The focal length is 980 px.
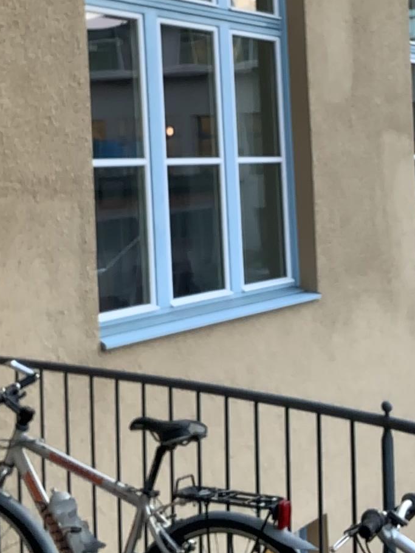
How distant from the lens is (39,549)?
11.2ft

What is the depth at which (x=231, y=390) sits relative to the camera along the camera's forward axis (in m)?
2.81

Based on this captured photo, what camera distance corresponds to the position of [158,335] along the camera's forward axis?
4966mm

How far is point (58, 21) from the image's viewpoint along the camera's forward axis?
13.8 ft

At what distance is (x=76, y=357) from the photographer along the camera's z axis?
14.2ft

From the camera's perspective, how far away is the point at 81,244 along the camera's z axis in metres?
4.38

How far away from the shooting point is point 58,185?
4282mm
